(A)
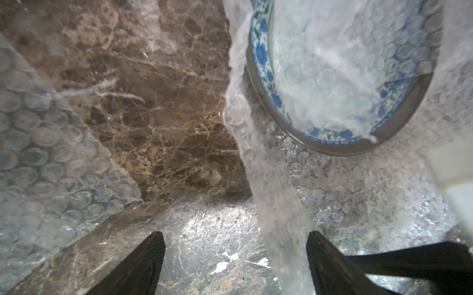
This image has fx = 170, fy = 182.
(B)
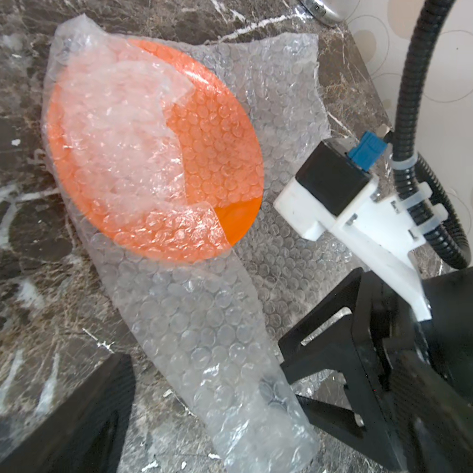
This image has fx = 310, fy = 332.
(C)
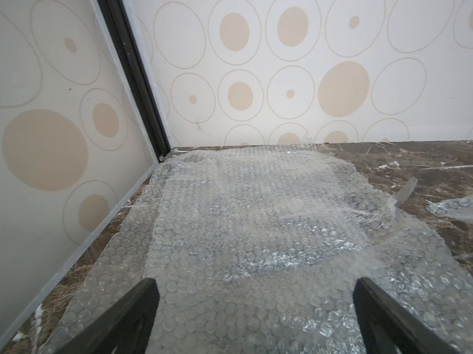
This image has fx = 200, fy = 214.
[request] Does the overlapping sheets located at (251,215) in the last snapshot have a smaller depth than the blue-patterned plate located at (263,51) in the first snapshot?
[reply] no
